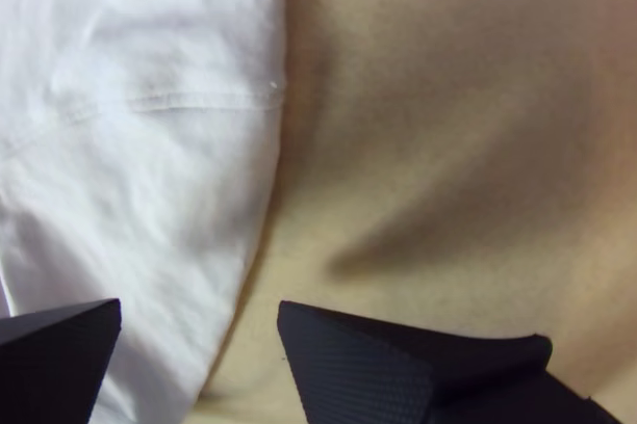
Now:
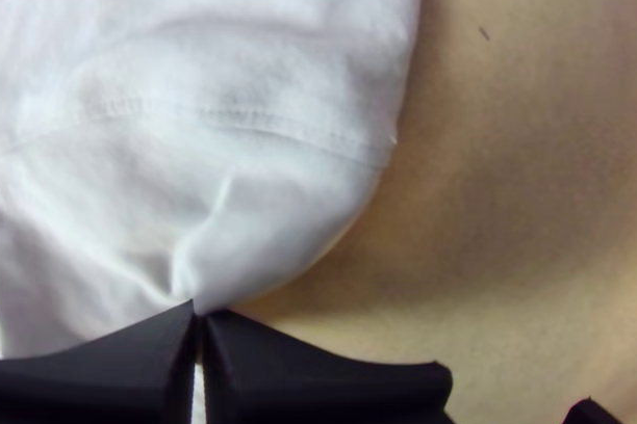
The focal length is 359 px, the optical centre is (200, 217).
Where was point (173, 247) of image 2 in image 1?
[140, 205]
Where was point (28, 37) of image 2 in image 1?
[6, 63]
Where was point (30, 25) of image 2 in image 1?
[5, 53]
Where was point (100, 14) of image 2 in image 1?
[54, 34]
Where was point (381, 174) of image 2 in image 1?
[289, 110]
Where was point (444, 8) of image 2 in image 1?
out of view
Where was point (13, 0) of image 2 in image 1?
out of view
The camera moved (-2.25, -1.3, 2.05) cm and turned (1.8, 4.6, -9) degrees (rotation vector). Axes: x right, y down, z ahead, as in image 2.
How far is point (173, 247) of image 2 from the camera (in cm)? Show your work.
Match in image 1: (140, 205)
Lens distortion: small
Without the rotation = (140, 205) rotated by (-1.8, -4.6, 9) degrees = (112, 204)
Shift in x = 112 − 173 = -61 px
Pixels from centre = 112 − 200 = -88 px
Depth = (focal length × move right − pixels from centre × move ahead) ÷ shift = (359 × (-2.25) − (-88) × 2.05) ÷ (-61) = (-807.75 − (-180.4)) ÷ (-61) = -627.35 ÷ (-61) = 10.3 cm
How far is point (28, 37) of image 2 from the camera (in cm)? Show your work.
Match in image 1: (6, 63)
Lens distortion: too large to triangulate
Estimated depth ≈ 9.9 cm
